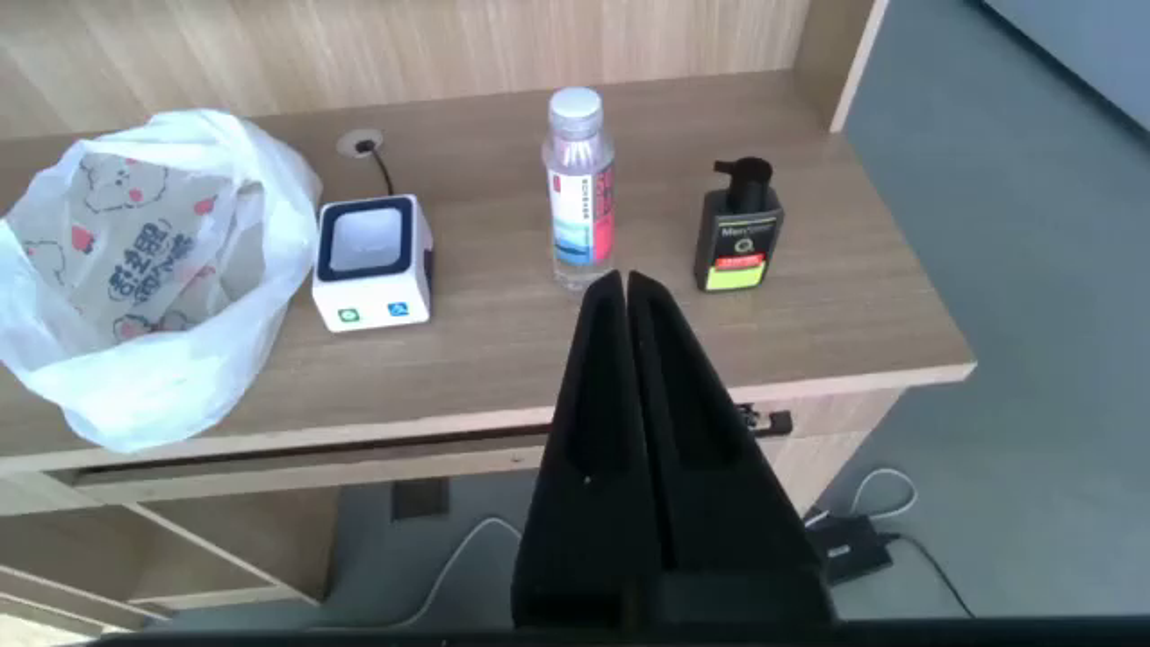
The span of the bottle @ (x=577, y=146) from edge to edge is 5.4 cm.
